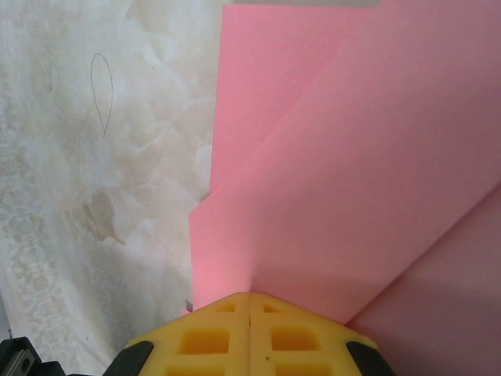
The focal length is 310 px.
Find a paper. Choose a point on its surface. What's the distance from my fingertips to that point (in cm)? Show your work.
Where the fingertips would meet: at (252, 307), depth: about 9.3 cm
Paper: at (381, 157), depth: about 5.8 cm
Ahead = object depth - fingertip depth = 5.8 - 9.3 = -3.5 cm
Right of the fingertips: about 2.4 cm
Down from the fingertips: about -4.2 cm
Total distance = sqrt(ahead^2 + right^2 + down^2) = sqrt((-3.5)^2 + 2.4^2 + (-4.2)^2) = 6.0 cm
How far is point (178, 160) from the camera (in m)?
0.103
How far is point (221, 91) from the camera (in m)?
0.084
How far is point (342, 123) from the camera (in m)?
0.062
